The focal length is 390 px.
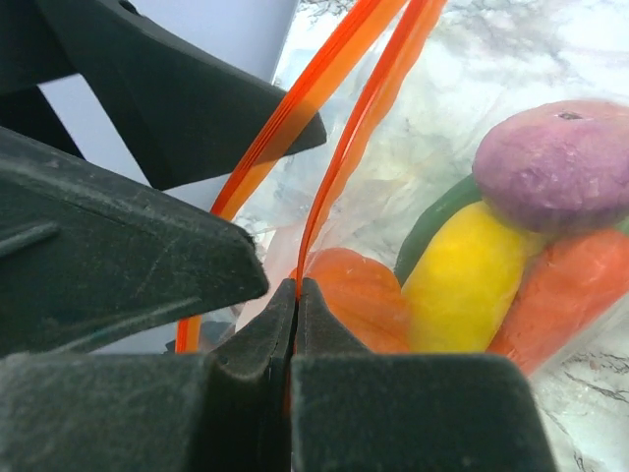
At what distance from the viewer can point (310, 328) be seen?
0.09 meters

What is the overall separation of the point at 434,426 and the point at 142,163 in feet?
0.50

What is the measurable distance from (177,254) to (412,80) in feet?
1.23

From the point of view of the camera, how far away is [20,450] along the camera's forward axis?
0.03 m

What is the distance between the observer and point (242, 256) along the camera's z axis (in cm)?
6.7

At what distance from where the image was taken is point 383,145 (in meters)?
0.40

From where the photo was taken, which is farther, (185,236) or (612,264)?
(612,264)

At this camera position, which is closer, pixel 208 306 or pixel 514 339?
pixel 208 306

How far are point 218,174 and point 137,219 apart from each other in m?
0.09

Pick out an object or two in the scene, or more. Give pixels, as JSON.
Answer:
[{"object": "food", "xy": [555, 162]}]

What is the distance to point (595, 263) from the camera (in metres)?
0.18

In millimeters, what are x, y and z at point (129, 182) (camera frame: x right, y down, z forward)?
(-33, -10, 67)

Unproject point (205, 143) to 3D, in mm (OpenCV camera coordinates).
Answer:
(-41, -35, 142)

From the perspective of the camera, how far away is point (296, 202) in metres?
0.46

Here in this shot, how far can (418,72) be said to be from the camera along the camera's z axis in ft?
1.25

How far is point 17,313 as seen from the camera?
7.7cm

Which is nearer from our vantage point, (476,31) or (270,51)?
(476,31)
